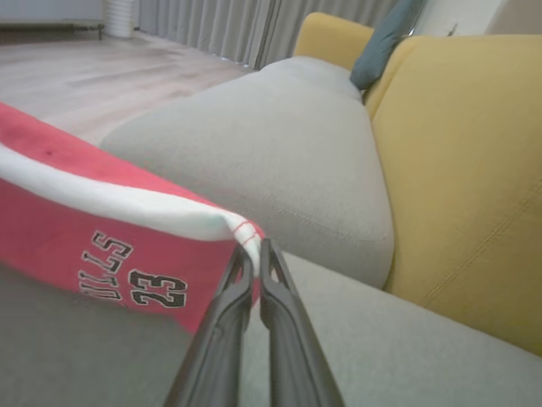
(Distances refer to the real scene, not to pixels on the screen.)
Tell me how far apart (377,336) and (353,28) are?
8.714ft

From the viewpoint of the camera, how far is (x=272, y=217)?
440 mm

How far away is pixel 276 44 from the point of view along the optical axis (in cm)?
329.2

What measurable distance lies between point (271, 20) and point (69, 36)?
2.01 metres

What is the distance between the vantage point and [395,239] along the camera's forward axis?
0.51m

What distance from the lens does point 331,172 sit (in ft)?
1.81

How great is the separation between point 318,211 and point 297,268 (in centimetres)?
17.5

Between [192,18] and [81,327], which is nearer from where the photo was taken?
[81,327]

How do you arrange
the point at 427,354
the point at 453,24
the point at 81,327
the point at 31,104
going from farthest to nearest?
the point at 453,24 > the point at 31,104 > the point at 427,354 > the point at 81,327

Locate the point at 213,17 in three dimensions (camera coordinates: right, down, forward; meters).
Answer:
(-0.668, -2.128, 3.298)

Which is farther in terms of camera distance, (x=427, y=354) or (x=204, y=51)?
(x=204, y=51)

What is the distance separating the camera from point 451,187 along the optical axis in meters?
0.43

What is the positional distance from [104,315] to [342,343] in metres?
0.18

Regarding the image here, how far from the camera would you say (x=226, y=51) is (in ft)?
11.22

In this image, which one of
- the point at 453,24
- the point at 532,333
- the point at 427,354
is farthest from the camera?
the point at 453,24

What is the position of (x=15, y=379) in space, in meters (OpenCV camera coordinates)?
(-0.137, 0.093, 0.128)

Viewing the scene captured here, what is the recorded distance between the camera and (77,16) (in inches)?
88.19

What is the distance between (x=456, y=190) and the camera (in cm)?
41.3

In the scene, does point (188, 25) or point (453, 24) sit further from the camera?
point (188, 25)

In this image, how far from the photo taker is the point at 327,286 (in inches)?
10.86

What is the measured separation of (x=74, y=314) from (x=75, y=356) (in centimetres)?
3.0

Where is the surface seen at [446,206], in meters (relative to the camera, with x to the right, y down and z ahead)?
(0.255, 0.005, 0.419)

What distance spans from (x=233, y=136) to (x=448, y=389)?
474 millimetres
